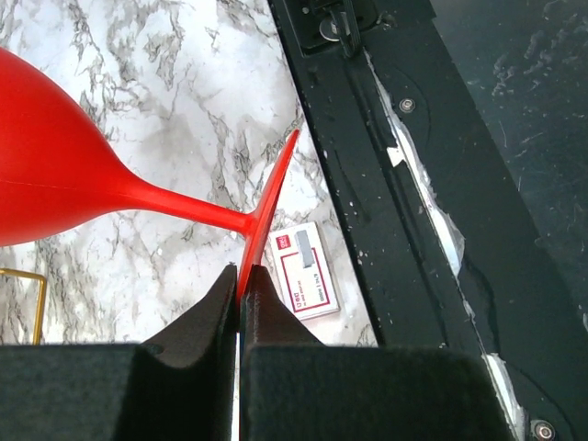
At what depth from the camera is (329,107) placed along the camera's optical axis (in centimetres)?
34.1

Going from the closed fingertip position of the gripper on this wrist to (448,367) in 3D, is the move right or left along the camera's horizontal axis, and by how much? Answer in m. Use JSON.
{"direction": "right", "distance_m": 0.032}

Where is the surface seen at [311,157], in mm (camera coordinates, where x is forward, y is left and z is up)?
(331, -14, 52)

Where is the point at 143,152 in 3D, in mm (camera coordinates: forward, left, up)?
(361, 141, 63)

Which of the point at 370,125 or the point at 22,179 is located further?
the point at 370,125

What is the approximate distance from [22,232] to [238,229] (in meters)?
0.076

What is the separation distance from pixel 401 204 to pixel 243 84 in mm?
179

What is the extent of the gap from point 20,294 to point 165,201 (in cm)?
29.8

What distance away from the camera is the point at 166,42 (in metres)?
0.391

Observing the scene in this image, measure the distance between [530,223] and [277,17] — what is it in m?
0.278

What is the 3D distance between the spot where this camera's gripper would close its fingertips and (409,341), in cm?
17.9

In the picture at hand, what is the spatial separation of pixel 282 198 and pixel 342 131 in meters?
0.075

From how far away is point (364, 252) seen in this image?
1.000 feet

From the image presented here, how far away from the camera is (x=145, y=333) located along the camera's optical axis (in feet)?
1.036

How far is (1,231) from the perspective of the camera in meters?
0.128

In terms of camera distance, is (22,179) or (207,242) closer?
(22,179)

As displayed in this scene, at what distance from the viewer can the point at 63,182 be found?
12.9 cm

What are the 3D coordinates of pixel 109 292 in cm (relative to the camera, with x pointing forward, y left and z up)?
(33.0, 15.9, -6.2)

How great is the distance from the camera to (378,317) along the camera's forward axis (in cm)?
29.1

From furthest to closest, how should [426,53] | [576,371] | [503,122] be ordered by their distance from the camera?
[426,53], [503,122], [576,371]

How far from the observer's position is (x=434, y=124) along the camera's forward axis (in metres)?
0.318

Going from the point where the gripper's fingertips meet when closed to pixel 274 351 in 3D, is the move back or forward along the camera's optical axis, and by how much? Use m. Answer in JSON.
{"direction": "back", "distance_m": 0.114}

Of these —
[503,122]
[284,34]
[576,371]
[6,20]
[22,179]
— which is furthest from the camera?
[6,20]

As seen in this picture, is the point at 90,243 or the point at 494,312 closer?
the point at 494,312

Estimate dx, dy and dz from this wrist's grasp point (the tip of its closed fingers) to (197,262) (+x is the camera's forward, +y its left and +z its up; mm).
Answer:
(177, 62, -14)

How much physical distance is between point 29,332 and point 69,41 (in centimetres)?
30.8

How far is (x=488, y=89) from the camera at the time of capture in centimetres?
31.9
